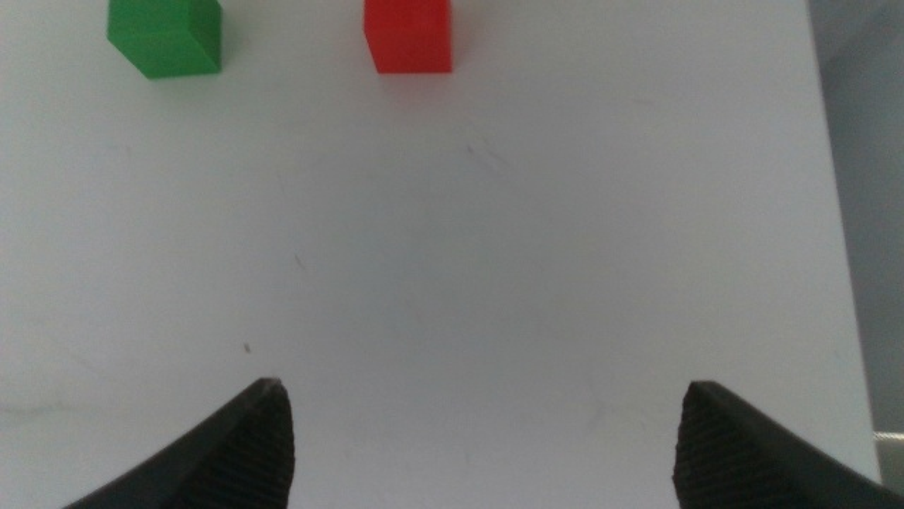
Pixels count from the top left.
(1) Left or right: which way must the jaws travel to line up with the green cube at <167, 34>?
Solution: Left.
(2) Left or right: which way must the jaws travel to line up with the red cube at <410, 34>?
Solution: Left.
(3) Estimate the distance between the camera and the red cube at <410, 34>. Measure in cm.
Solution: 38.2 cm.
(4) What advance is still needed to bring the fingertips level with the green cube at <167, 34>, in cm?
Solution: 31.1 cm.
